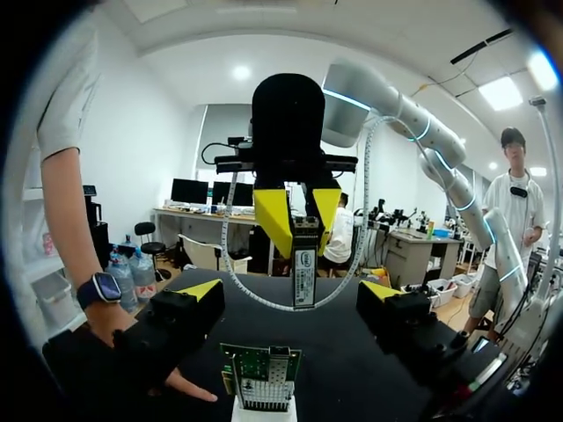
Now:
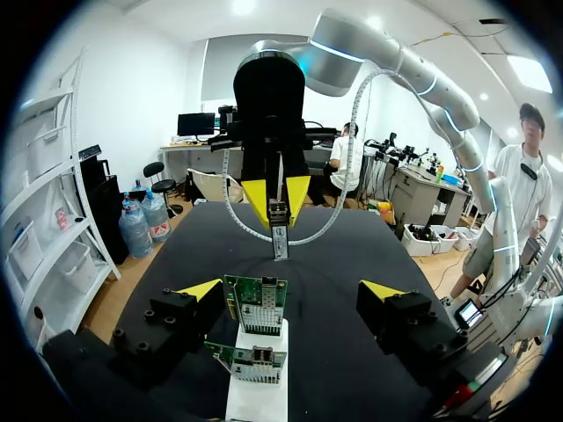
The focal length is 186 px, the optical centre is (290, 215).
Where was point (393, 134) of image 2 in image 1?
[381, 201]
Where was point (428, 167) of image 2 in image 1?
[418, 226]
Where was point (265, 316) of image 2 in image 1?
[271, 392]
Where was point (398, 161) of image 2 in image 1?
[388, 226]
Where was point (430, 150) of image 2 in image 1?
[418, 209]
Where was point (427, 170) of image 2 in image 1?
[418, 229]
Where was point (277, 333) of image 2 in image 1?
[285, 409]
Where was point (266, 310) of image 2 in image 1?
[273, 385]
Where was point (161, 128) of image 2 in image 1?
[156, 189]
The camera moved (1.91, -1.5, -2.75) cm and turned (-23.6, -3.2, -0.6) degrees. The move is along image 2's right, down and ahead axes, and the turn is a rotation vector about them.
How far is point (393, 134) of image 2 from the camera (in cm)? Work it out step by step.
Match in image 1: (381, 201)
Lens distortion: too large to triangulate
Estimated depth: about 185.8 cm
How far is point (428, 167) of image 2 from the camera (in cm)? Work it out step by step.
Match in image 1: (418, 226)
Lens distortion: too large to triangulate
Estimated depth: about 226.1 cm
